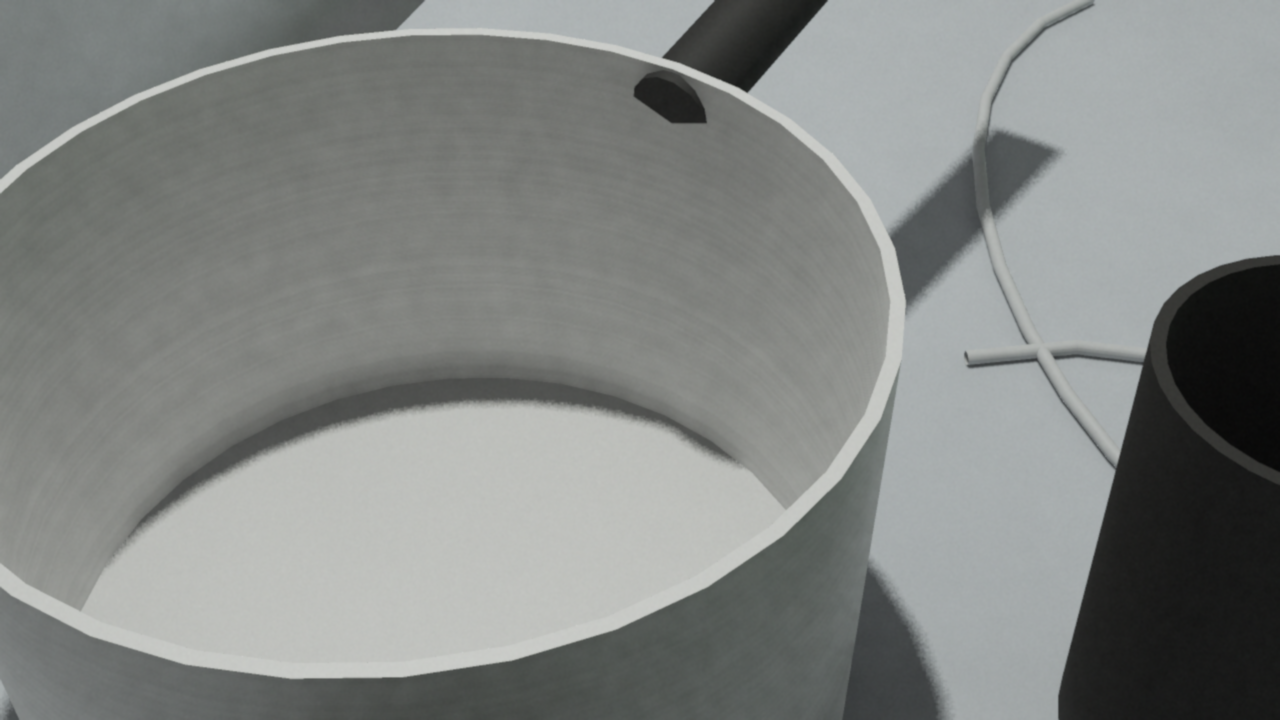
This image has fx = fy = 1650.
Input: The point at (857, 284) is how far from the camera?
Output: Roughly 359 mm.
Input: Which of the point at (109, 294) and the point at (140, 677) is the camera farther from?
Output: That's the point at (109, 294).
Input: is the point at (1265, 682) nearer to camera compared to the point at (607, 359)
(yes/no)
Output: Yes
Input: how far apart the point at (1186, 322) and the point at (109, 294)
Output: Around 248 mm, point to point.
